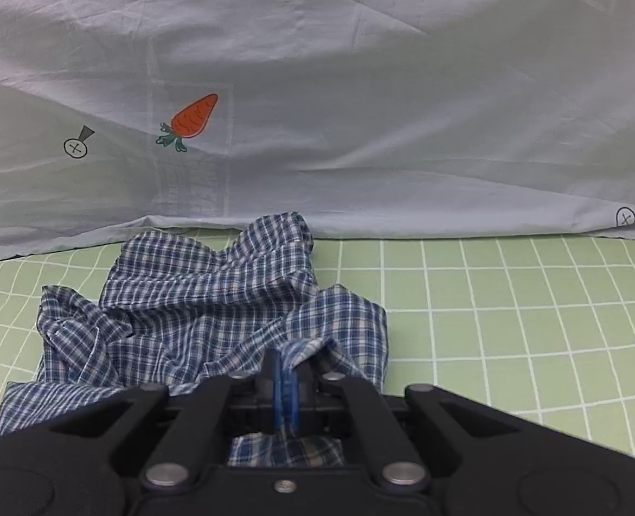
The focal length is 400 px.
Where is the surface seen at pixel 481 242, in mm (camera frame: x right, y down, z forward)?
(155, -15, 361)

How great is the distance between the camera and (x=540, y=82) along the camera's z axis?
0.289 meters

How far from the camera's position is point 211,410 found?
0.078 metres

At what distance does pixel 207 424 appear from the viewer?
71mm

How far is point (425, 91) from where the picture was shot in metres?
0.313

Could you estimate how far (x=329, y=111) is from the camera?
333 mm

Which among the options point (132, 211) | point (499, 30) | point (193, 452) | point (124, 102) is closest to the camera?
point (193, 452)

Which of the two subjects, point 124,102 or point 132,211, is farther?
point 132,211

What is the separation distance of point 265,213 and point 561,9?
338 mm

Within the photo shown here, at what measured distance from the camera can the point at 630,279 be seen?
0.303 metres

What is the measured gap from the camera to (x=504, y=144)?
1.102 feet

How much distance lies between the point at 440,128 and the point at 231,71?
7.33 inches

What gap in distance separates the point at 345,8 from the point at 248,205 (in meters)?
0.213

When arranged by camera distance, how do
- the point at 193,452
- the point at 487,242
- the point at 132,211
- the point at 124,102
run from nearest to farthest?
the point at 193,452
the point at 124,102
the point at 487,242
the point at 132,211

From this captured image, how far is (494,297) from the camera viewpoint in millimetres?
314

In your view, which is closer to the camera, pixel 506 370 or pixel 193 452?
pixel 193 452

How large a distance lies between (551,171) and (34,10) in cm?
50.0

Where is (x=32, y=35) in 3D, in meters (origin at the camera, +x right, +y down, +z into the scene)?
(-0.252, -0.202, 0.255)

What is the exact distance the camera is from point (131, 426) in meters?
0.067

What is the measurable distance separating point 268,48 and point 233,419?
287 mm

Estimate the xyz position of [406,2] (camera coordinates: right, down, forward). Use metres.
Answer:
(0.071, -0.192, 0.258)

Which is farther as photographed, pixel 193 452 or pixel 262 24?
pixel 262 24

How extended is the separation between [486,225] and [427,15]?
198mm
